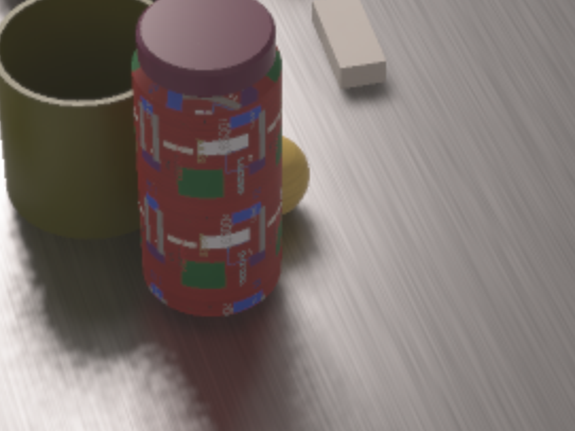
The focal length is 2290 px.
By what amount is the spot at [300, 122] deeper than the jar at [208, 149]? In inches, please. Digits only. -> 6.8
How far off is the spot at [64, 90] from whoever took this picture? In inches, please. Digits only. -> 43.9
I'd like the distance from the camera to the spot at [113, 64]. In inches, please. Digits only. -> 43.6
